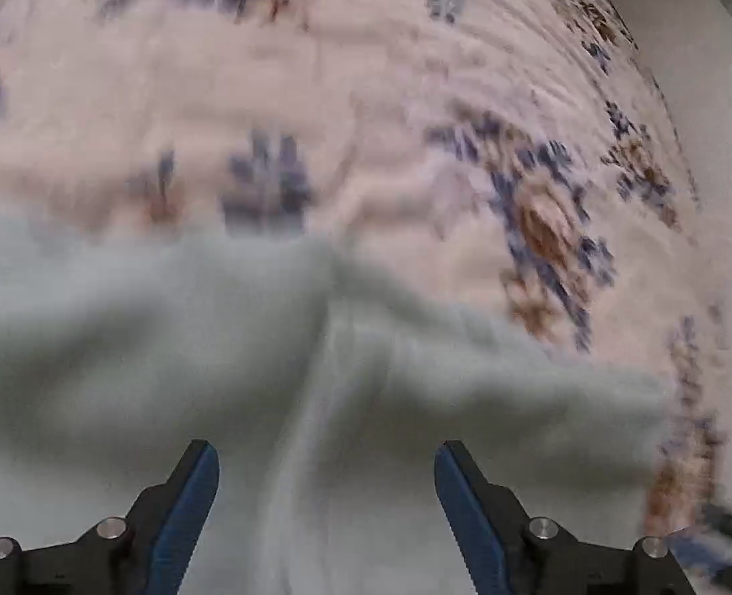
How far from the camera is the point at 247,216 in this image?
234 millimetres

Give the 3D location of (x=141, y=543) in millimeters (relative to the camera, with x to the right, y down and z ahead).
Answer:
(-46, 50, 63)

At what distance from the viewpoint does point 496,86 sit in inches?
14.19

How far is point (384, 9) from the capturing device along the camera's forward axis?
1.090 feet

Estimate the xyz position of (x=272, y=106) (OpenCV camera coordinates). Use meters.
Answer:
(-0.061, -0.134, 0.259)

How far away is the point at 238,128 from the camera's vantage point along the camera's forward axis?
0.245 metres

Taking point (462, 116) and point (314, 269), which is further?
point (462, 116)

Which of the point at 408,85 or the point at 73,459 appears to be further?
the point at 408,85

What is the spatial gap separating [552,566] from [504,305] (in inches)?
9.63

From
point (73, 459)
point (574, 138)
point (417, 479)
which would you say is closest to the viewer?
point (73, 459)

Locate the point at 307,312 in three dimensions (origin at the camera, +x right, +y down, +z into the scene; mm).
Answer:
(-26, 7, 183)

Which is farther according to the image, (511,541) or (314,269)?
(314,269)

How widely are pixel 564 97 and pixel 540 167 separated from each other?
154mm

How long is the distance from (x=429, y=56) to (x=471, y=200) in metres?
0.155

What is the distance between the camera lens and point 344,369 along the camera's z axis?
7.22 inches

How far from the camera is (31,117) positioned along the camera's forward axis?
0.187m

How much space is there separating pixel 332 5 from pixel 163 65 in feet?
0.565

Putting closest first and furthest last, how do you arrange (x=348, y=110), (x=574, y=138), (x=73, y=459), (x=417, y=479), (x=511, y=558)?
(x=511, y=558), (x=73, y=459), (x=417, y=479), (x=348, y=110), (x=574, y=138)

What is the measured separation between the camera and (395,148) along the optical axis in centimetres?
28.9

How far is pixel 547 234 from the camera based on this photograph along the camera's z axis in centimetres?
33.4

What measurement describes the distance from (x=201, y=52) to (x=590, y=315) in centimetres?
39.1

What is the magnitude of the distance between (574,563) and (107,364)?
17.7cm

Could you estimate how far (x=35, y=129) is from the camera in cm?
18.7
